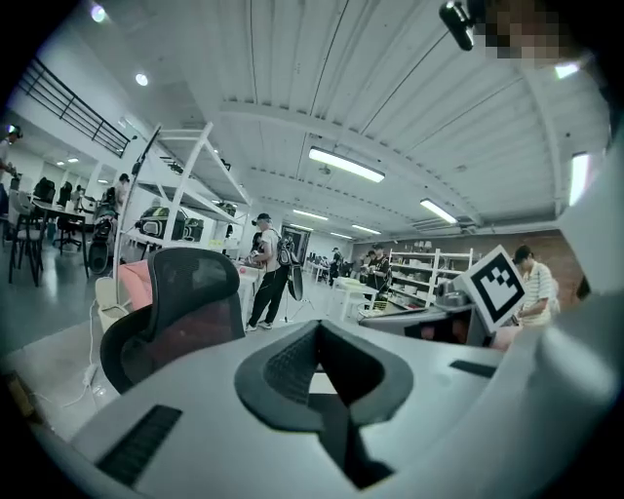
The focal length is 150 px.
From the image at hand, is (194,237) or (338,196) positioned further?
(338,196)

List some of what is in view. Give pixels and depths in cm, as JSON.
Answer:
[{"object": "chair", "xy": [190, 292], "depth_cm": 30.9}]

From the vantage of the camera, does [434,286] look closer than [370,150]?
No

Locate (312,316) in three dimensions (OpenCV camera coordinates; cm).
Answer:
(-2.8, 134.3, 268.4)

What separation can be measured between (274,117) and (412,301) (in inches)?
214.60

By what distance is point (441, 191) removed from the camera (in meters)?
2.03

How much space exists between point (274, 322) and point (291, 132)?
3.01 meters

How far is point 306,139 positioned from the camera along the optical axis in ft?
6.86

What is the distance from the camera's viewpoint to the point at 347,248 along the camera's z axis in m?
5.24

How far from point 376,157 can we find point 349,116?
0.69 meters

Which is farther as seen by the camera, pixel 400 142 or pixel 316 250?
pixel 316 250

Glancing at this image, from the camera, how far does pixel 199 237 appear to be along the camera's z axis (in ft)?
4.71

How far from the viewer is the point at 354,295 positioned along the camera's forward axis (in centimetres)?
254.8

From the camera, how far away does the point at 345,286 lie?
2.39 metres

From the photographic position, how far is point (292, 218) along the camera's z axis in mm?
5077

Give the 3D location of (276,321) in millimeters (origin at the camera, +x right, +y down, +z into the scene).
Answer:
(-603, 1197, 2181)

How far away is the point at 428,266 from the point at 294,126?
15.218ft

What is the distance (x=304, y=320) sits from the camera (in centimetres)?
243.7
